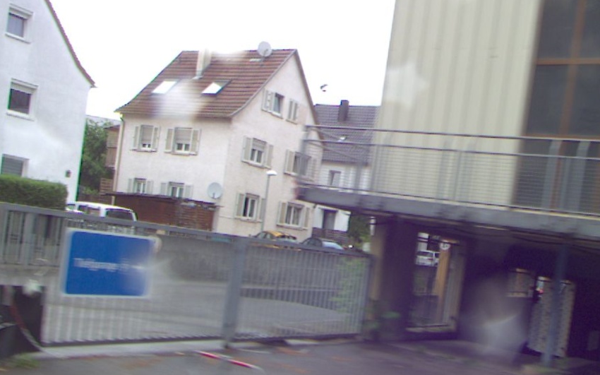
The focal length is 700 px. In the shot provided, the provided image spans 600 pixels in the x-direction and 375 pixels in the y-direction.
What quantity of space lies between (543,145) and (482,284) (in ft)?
20.2

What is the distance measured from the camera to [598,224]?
9.39 m

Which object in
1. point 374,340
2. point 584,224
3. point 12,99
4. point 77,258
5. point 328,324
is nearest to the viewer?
point 77,258

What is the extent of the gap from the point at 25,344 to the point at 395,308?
755 cm

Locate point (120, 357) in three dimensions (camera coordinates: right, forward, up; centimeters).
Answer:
(-201, 795, -186)

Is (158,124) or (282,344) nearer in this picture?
(282,344)

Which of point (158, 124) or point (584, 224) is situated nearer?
point (584, 224)

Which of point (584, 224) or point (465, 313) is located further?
point (465, 313)

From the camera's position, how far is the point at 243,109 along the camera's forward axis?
36247 mm

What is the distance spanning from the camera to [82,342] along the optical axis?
25.5 ft

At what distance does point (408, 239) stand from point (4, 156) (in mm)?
21018

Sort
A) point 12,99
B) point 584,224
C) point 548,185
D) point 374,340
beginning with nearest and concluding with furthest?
point 584,224 → point 548,185 → point 374,340 → point 12,99

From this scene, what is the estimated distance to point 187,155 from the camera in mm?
37596

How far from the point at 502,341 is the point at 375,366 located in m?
9.27

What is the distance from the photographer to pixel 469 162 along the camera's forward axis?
10555 millimetres

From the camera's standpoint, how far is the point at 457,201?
38.0ft

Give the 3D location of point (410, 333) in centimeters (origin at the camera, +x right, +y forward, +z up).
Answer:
(225, 1375, -283)

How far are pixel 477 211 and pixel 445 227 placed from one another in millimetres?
1606

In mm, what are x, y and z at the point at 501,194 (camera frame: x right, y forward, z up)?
(3328, 11253, -107)

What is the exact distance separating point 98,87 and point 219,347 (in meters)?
24.2

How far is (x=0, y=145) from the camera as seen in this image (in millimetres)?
28739

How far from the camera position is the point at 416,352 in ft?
38.9

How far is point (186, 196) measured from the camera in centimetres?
3722
